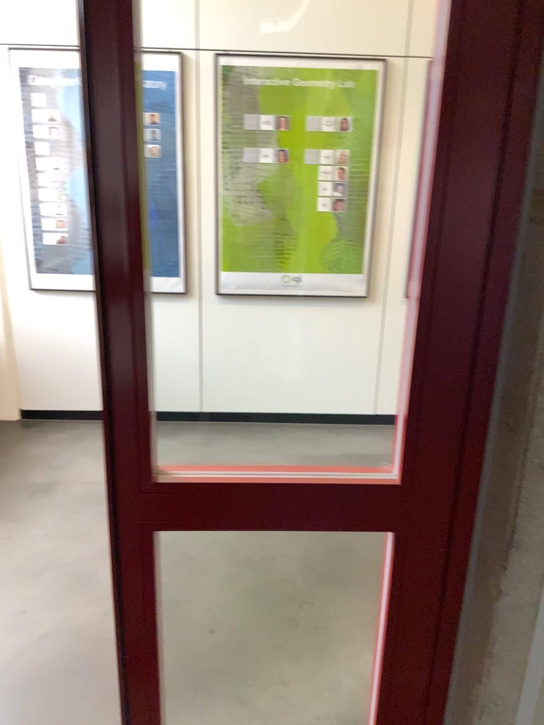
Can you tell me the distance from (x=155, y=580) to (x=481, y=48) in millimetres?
2070

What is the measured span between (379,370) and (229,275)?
3.71ft

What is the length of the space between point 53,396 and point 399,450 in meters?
3.18

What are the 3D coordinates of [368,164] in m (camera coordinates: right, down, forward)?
(0.55, -1.08, 3.43)

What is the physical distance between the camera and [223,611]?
2236 mm

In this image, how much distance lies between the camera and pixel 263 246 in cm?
353

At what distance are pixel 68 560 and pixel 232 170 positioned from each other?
217 cm

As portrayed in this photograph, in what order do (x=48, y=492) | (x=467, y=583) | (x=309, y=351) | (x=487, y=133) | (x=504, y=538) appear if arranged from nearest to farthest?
(x=487, y=133), (x=504, y=538), (x=467, y=583), (x=48, y=492), (x=309, y=351)

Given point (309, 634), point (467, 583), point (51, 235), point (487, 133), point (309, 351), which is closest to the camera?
point (487, 133)

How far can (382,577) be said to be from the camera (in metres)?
1.06

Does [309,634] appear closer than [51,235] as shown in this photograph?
Yes

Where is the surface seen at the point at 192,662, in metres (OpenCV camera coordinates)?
(-0.26, 1.02, 2.01)

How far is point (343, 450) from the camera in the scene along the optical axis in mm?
3674

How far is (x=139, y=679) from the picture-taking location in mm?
1100

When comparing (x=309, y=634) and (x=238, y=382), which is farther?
(x=238, y=382)

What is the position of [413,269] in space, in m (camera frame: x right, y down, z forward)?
(0.21, -0.13, 0.89)

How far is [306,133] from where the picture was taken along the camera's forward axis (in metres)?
3.33

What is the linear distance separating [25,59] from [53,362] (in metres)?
1.69

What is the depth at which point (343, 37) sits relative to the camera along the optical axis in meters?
3.22

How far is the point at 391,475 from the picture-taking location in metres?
1.01

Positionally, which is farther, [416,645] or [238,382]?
[238,382]

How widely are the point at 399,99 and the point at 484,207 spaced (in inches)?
108

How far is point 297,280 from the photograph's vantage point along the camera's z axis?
3.60 meters
